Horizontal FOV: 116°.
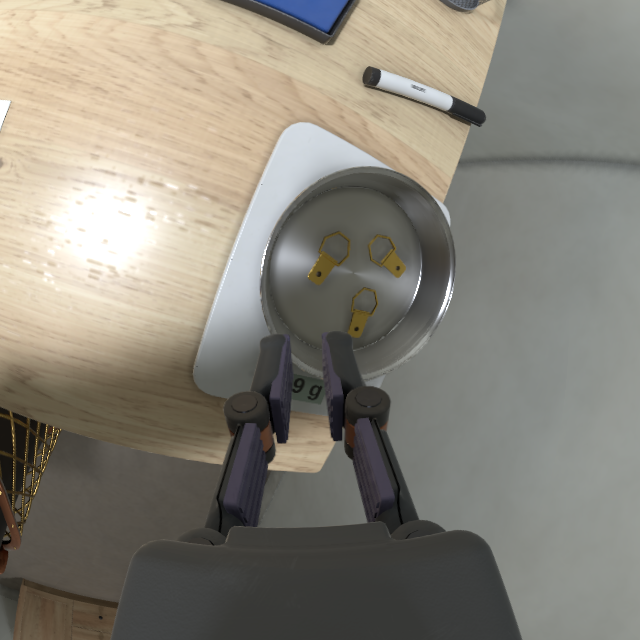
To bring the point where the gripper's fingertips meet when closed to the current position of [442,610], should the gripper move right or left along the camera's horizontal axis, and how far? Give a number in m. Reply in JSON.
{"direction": "right", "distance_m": 0.025}

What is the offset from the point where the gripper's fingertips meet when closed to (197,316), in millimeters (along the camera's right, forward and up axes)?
(-88, 96, 26)

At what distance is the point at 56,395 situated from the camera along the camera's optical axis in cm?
20.1

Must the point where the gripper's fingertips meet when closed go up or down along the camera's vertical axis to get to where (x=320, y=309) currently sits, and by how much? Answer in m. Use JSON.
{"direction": "up", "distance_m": 0.031}

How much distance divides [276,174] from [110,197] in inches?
4.75

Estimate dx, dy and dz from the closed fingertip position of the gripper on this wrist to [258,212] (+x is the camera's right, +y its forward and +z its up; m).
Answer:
(-0.036, 0.070, 0.096)

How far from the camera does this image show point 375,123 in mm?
227

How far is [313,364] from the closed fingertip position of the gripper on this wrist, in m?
0.09

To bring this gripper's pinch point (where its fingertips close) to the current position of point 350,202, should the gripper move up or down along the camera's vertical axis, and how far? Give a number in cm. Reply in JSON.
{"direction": "up", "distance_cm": 10.6}

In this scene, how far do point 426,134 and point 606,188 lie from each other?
540 millimetres

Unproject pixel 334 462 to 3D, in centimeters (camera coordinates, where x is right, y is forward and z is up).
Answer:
(5.0, 101.6, -49.1)

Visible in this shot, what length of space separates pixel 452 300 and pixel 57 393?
2.681ft

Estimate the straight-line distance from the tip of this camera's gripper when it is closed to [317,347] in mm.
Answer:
107

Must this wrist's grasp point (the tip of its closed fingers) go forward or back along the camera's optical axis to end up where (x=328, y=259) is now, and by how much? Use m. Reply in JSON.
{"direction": "forward", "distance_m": 0.083}

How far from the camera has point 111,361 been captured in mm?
214

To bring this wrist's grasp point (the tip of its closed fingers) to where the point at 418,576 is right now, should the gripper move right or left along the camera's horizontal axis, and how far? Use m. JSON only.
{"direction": "right", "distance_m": 0.022}

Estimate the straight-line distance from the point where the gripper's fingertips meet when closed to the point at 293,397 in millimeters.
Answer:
136

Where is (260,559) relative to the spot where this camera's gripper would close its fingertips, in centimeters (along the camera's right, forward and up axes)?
(-0.5, -9.1, -1.8)

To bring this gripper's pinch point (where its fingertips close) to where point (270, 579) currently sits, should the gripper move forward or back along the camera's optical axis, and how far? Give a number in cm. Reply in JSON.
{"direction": "back", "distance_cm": 9.5}

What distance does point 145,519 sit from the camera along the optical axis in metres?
1.25
